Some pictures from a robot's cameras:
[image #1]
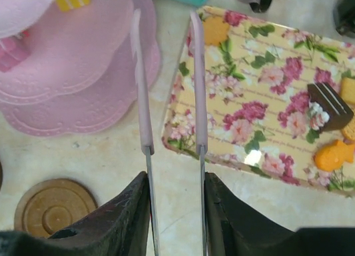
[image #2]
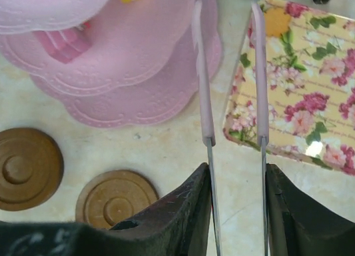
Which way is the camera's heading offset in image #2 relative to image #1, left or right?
Left
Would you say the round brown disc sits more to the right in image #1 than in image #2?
No
